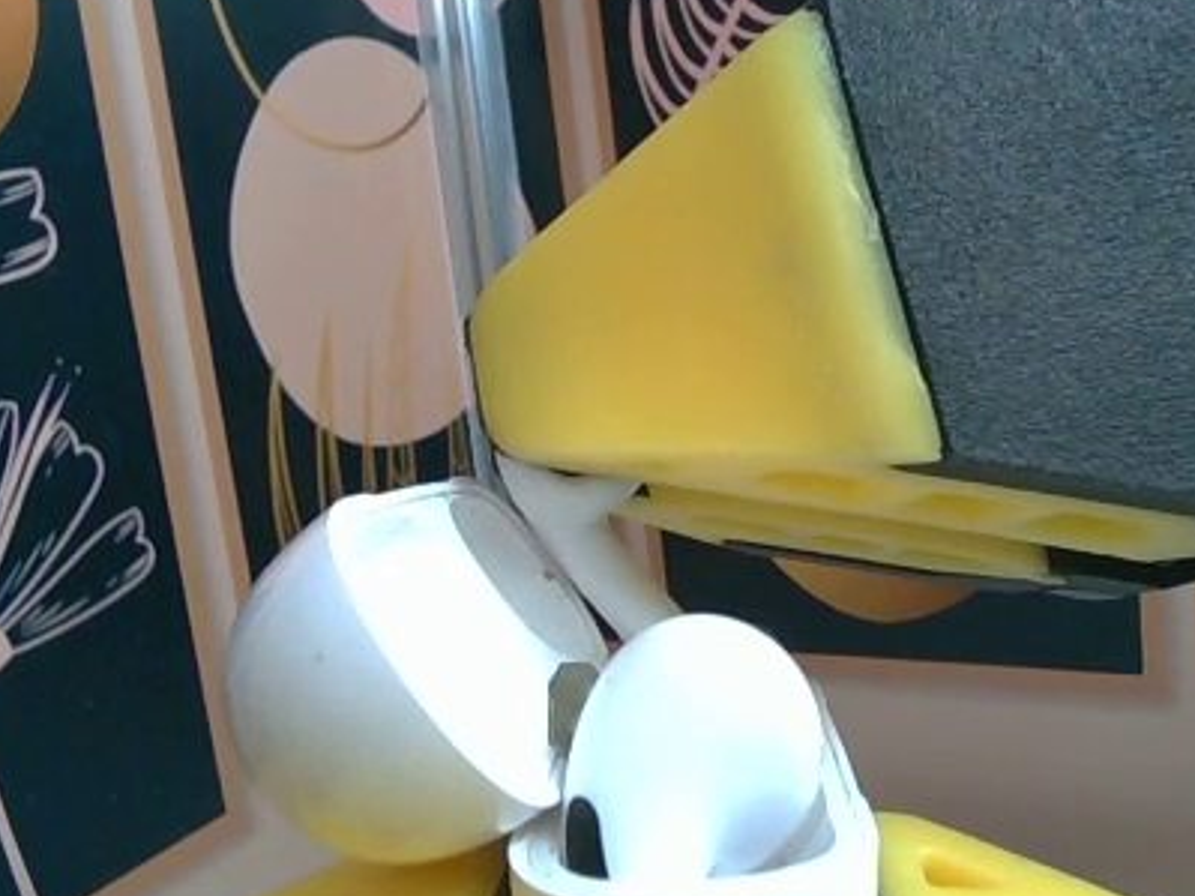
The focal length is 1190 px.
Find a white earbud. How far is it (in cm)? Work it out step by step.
Location: (696, 765)
Opposite edges: (570, 750), (825, 750)
Apparent size = 825 - 570 = 255 px
True size ~ 1.5 cm
Distance = focal length * true size / apparent size = 1190 * 1.5 / 255 = 7.0 cm
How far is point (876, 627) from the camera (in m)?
0.754
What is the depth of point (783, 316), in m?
0.087
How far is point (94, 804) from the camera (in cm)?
55.6
